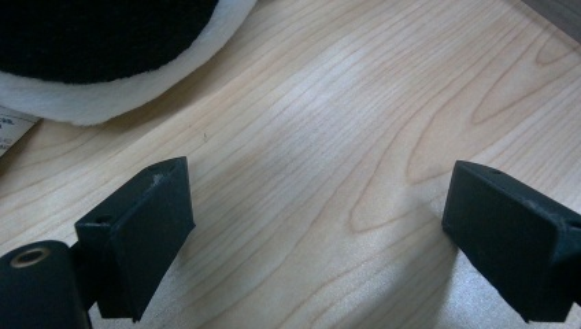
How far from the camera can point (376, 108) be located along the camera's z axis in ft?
0.393

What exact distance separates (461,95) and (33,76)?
143 mm

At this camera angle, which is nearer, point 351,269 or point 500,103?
point 351,269

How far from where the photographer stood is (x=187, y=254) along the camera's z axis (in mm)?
95

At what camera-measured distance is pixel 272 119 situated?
0.384ft

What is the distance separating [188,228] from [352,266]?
2.11 inches

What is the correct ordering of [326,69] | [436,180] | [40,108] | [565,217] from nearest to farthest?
[565,217] → [40,108] → [436,180] → [326,69]

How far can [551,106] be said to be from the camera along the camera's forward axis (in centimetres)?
12.1

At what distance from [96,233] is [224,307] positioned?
0.046 m

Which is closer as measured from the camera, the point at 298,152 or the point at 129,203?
the point at 129,203

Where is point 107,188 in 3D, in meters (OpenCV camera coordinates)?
(-0.065, 0.008, 0.104)

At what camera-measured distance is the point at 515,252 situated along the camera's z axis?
0.066m

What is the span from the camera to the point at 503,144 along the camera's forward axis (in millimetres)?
113

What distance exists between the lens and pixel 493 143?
0.113 meters

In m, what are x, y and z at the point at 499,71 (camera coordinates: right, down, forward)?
(0.091, -0.041, 0.129)

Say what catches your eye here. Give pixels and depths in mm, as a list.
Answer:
- white tag [13, 129]: 105 mm
- panda [103, 55]: 74 mm

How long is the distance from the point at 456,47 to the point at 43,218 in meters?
0.179

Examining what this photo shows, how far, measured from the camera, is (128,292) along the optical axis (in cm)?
6.1
